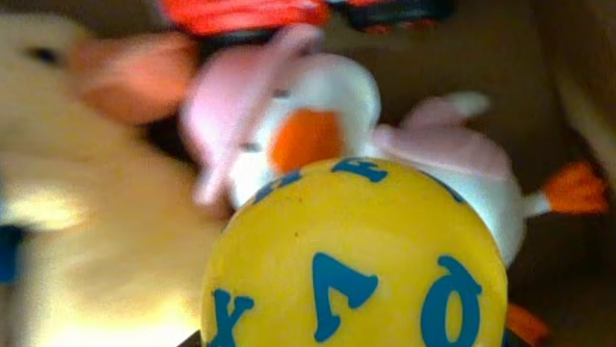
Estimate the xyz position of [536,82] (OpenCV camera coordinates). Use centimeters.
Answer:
(7.8, -3.1, 15.0)

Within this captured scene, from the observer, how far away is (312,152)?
0.10m

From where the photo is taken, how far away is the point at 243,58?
117mm

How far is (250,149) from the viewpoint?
0.11m

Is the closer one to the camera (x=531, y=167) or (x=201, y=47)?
(x=201, y=47)

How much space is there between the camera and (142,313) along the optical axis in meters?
0.11

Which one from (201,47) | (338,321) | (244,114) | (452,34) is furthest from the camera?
(452,34)

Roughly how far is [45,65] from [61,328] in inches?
2.55

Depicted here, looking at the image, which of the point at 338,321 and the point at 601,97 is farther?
the point at 601,97

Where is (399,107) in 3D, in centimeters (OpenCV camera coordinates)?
(3.2, -2.3, 15.6)

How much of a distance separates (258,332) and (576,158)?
130mm

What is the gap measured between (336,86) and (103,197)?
0.06m

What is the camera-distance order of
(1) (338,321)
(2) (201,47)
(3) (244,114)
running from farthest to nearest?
(2) (201,47), (3) (244,114), (1) (338,321)

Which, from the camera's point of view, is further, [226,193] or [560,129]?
[560,129]

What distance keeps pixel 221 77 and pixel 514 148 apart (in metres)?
0.10

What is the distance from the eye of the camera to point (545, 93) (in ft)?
0.49

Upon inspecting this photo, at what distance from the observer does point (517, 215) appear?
4.54 inches

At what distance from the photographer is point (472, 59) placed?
151mm

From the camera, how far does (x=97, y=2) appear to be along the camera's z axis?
16.1 centimetres

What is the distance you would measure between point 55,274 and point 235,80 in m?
0.06

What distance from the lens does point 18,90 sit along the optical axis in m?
0.12

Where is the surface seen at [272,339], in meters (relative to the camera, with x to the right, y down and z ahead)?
(-0.005, 0.025, 0.069)
